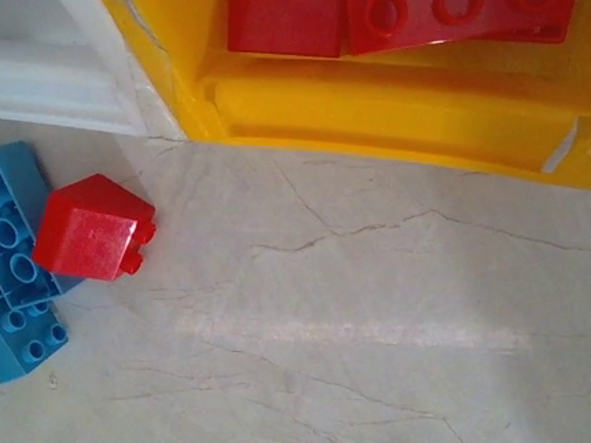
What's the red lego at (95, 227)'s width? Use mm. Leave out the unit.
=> 39
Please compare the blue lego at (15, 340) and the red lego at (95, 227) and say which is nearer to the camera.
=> red lego
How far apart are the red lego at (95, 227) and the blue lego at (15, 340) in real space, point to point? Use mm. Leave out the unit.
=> 74
